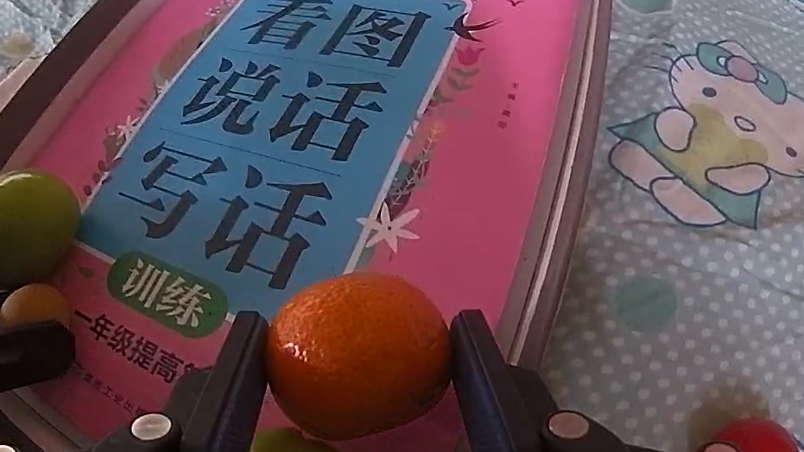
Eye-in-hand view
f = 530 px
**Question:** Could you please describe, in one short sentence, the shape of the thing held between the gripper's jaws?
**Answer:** It is rounded and slightly flattened, like a squat ball.

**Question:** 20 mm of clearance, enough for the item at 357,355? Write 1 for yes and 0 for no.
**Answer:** 0

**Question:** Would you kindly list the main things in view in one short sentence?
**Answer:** There is an orange citrus fruit in a dark gripper, a pink and blue book, a green round object, a small orange-brown round object, a red object and a polka-dot cloth with a cartoon cat.

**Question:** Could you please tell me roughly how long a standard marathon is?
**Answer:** About 42.2 kilometres.

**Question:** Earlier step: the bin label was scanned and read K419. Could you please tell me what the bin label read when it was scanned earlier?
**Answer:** It read K419.

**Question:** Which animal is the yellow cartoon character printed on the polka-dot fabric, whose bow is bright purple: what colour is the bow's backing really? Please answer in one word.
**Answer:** Teal

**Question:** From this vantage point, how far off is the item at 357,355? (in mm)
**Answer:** 101

